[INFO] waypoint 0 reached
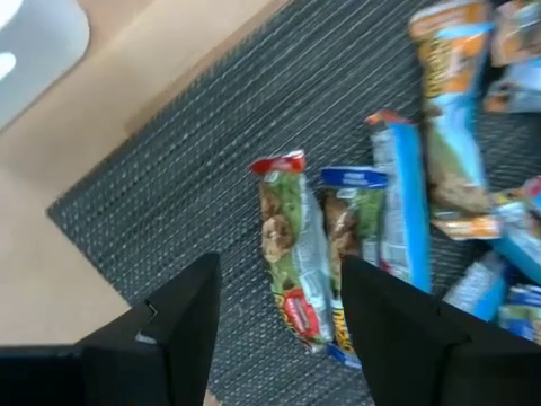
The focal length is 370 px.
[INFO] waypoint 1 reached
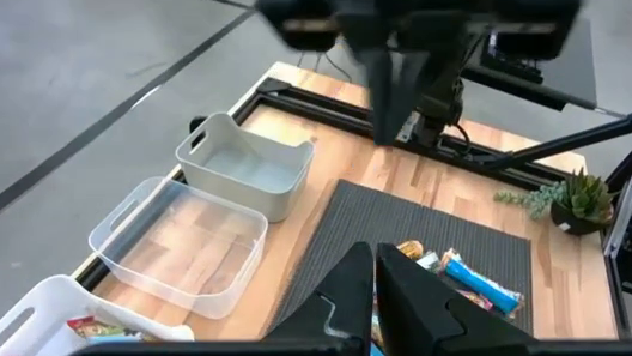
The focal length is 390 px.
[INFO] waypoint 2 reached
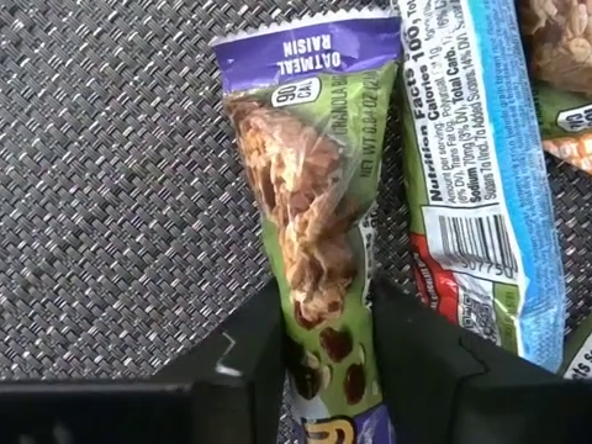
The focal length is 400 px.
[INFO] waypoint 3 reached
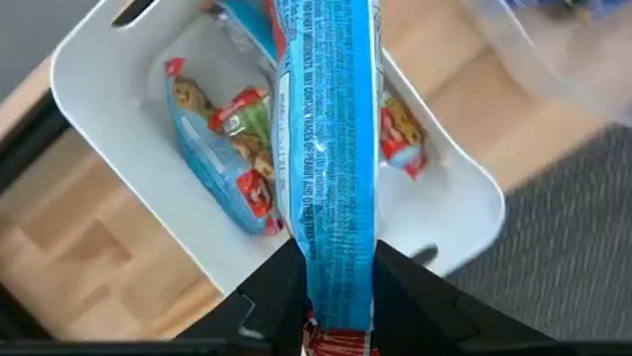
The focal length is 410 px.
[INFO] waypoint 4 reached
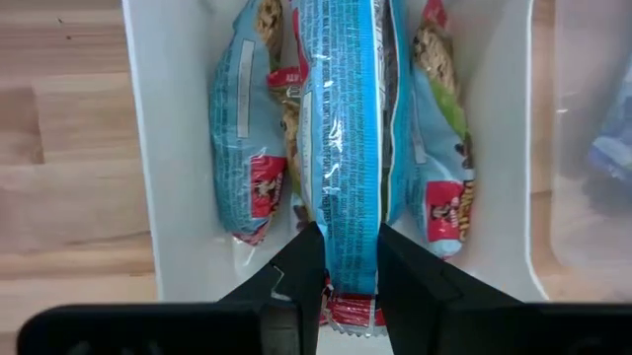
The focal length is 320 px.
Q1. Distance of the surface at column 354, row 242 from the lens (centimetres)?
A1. 9.4 centimetres

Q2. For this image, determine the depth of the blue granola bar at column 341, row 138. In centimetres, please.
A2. 9.3 centimetres

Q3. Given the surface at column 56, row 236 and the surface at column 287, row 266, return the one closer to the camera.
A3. The surface at column 287, row 266

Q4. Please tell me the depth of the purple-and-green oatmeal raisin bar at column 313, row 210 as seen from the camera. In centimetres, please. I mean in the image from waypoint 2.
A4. 7.8 centimetres

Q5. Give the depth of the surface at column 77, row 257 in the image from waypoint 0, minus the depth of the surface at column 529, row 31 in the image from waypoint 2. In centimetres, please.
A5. 15.0 centimetres

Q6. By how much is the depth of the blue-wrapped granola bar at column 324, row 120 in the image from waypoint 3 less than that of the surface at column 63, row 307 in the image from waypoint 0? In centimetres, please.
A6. 14.4 centimetres

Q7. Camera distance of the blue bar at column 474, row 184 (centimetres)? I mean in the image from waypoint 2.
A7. 7.7 centimetres

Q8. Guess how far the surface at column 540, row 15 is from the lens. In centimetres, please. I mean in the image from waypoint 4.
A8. 17.9 centimetres

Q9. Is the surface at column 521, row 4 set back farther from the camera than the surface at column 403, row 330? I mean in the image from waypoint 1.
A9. Yes

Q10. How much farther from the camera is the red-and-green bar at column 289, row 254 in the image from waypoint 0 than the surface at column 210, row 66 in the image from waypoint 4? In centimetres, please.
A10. 7.5 centimetres

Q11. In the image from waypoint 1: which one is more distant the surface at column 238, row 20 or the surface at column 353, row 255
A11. The surface at column 238, row 20

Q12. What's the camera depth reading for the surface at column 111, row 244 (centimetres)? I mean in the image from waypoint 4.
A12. 17.0 centimetres

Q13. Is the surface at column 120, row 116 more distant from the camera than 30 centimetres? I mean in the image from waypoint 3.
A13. No

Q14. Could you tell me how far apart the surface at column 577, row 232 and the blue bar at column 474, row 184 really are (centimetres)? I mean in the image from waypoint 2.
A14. 5.4 centimetres

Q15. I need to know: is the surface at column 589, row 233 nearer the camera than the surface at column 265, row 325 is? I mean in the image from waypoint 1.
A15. No

